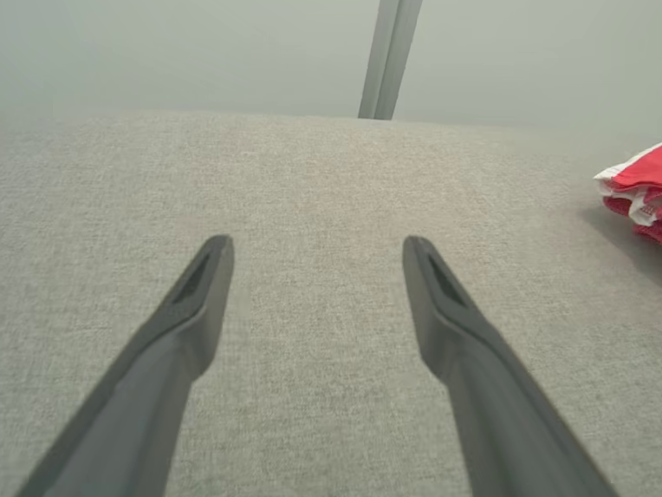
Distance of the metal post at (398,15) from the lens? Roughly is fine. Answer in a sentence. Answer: Measured from the camera, the metal post at (398,15) is 67 centimetres away.
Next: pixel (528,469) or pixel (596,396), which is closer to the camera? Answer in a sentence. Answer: Comparing pixel (528,469) and pixel (596,396), the smaller distance from the camera belongs to pixel (528,469).
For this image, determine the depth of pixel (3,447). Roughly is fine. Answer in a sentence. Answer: The picture puts pixel (3,447) at a depth of 15 centimetres.
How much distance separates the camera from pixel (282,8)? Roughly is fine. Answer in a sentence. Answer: Looking through the camera, pixel (282,8) is about 62 centimetres away.
